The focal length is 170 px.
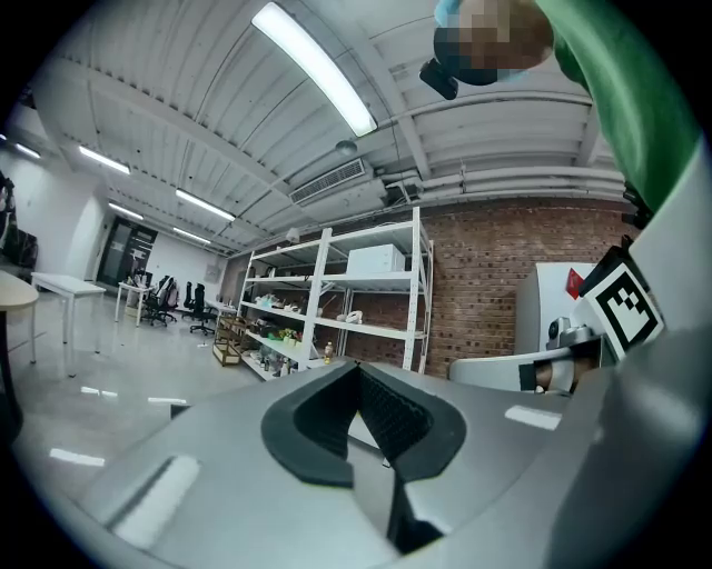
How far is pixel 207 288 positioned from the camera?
4.703m

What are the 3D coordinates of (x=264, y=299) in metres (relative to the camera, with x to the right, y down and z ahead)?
(-1.344, 0.271, 2.303)

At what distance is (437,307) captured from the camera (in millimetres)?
1559

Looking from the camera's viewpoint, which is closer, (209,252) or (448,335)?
(448,335)

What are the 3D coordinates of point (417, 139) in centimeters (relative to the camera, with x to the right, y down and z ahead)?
(58.3, -131.2, 120.7)

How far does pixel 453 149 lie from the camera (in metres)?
1.335

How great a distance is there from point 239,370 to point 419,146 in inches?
137.55

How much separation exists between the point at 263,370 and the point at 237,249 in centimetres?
455.5

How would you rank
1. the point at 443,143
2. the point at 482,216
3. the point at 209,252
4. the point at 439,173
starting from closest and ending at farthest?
1. the point at 443,143
2. the point at 482,216
3. the point at 439,173
4. the point at 209,252

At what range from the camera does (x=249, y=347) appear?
2389 mm

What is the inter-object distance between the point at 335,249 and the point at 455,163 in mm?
1746

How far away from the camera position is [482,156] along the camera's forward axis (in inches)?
50.47

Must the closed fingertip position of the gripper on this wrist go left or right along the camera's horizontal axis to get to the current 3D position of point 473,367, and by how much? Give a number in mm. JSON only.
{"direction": "right", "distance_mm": 84}

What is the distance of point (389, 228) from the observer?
133.3cm

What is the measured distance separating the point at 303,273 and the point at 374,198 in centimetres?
164.5

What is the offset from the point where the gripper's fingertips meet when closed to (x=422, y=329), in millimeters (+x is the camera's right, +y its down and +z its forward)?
(671, 431, 1459)

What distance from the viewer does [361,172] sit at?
5.290 feet

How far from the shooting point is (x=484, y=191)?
133.6 centimetres

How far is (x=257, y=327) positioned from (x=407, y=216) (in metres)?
2.590

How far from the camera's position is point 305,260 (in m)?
2.557

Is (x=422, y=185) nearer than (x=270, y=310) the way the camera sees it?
Yes

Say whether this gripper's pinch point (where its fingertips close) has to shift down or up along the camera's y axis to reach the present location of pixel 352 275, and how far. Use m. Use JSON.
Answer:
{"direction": "up", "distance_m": 0.108}

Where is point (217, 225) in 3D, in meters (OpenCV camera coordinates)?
(-3.673, -1.517, 3.615)

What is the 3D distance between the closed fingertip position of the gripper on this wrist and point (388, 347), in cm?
174.7

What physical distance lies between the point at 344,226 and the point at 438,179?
4.983 feet

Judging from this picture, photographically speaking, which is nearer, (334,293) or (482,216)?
(482,216)

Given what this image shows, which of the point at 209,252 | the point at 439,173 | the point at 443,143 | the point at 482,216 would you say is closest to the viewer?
the point at 443,143
